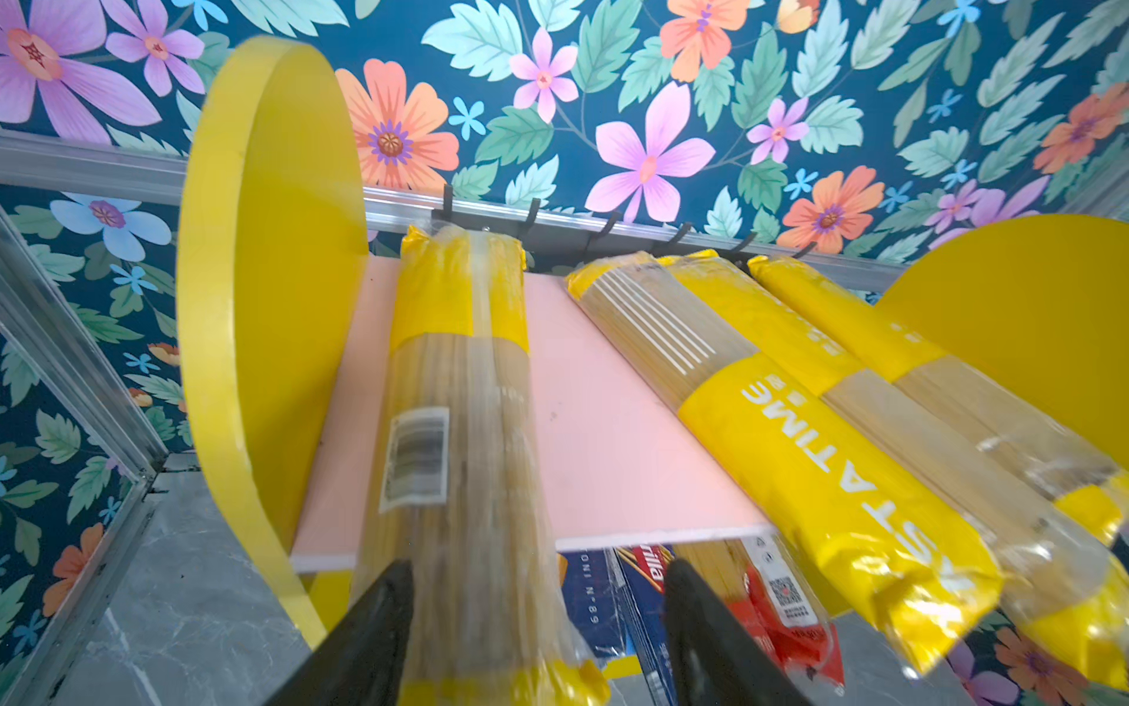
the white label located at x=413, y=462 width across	2.4 centimeters
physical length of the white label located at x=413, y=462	3.8 centimeters
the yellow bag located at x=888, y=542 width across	6.5 centimeters
